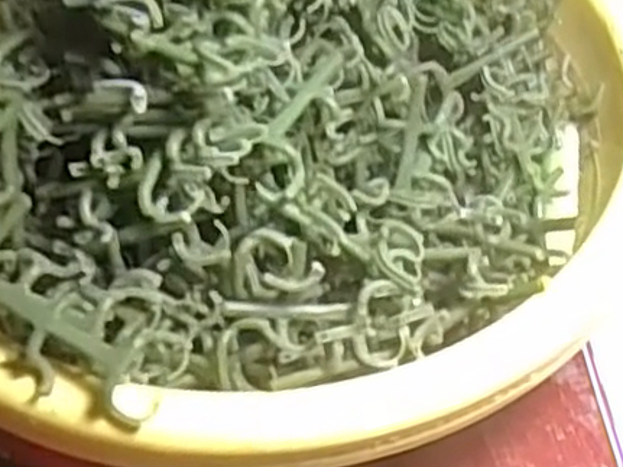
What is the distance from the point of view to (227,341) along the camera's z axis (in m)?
0.23

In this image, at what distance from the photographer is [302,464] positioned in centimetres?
21.7

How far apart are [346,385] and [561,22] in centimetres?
15.6

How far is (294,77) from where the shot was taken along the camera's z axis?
23.7cm

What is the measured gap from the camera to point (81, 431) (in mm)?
214

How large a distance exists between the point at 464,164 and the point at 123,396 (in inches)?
4.58

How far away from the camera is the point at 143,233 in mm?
229

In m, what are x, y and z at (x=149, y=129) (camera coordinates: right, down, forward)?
(-0.035, -0.023, 0.218)

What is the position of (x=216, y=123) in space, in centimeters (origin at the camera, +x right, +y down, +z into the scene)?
(-2.0, -2.4, 21.6)

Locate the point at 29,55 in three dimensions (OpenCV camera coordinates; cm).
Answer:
(-6.7, -4.3, 24.3)

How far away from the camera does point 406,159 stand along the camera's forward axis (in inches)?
10.07

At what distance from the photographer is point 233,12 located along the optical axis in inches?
8.43

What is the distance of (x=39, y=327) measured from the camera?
0.692ft

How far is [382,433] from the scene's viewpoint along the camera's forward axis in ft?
0.70
